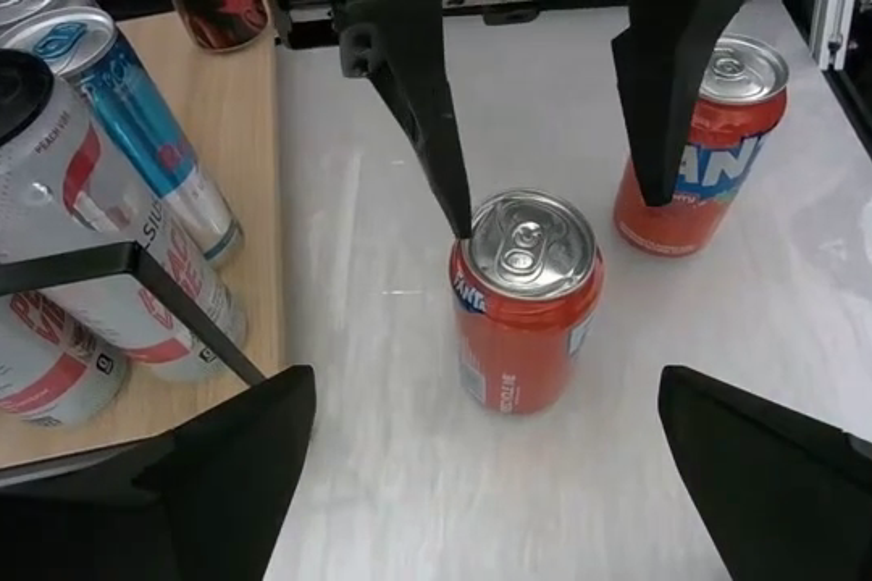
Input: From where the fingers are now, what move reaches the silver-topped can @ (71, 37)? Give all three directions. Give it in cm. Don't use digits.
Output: sixteen centimetres left / eight centimetres up / fourteen centimetres forward
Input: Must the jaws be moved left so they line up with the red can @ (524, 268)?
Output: nope
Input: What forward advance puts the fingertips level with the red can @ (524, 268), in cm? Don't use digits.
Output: ten centimetres
